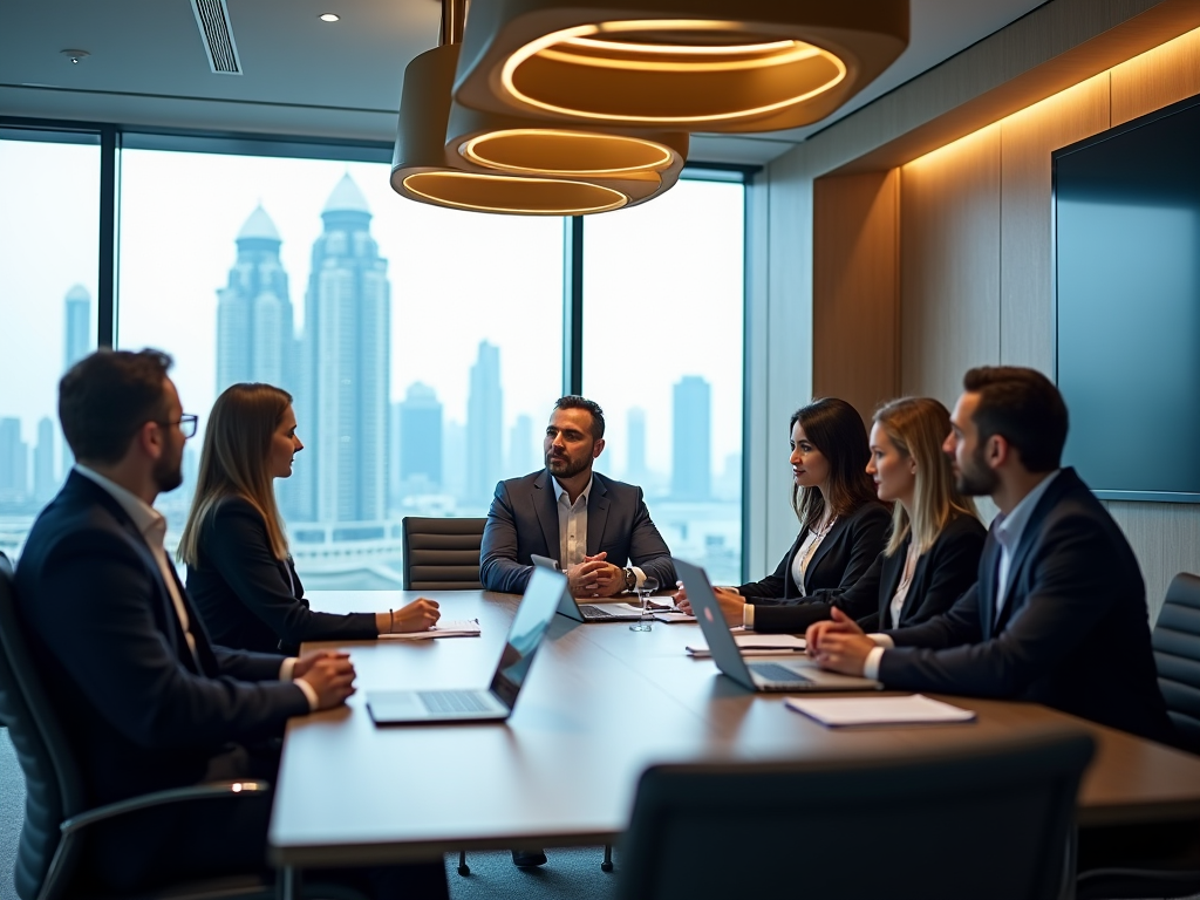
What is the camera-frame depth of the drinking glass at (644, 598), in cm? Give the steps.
Edges: (644, 579), (641, 631)
Real span across the view ≈ 17.3 cm
Span in pixels = √((644 - 641)² + (631 - 579)²) = 52 px
Focal length ≈ 1210 px
Depth = focal length · real span / span in pixels = 1210 · 17.3 / 52 = 402.6 cm
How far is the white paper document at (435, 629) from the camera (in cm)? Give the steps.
Edges: (378, 636), (480, 627)
Real span across the view ≈ 29.1 cm
Span in pixels = √((480 - 378)² + (636 - 627)²) = 102 px
Depth = focal length · real span / span in pixels = 1210 · 29.1 / 102 = 345.2 cm
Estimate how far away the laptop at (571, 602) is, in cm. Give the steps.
Edges: (530, 556), (640, 618)
Real span across the view ≈ 39.5 cm
Span in pixels = √((640 - 530)² + (618 - 556)²) = 126 px
Depth = focal length · real span / span in pixels = 1210 · 39.5 / 126 = 379.3 cm
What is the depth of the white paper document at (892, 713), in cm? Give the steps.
Edges: (801, 713), (965, 709)
Real span across the view ≈ 31.2 cm
Span in pixels = √((965 - 801)² + (713 - 709)²) = 164 px
Depth = focal length · real span / span in pixels = 1210 · 31.2 / 164 = 230.2 cm
